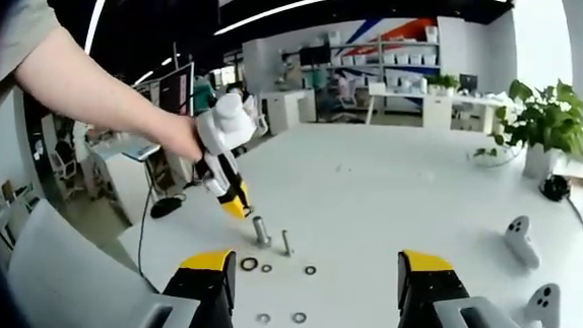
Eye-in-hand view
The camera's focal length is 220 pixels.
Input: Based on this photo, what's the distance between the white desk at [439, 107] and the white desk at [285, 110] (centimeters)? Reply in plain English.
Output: roughly 245.7 cm
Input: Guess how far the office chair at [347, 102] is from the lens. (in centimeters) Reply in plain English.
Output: 440.2 cm.
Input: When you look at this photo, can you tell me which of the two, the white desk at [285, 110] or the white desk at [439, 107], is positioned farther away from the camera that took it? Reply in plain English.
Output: The white desk at [285, 110].
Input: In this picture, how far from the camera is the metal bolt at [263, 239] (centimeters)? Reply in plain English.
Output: Roughly 38.8 cm.
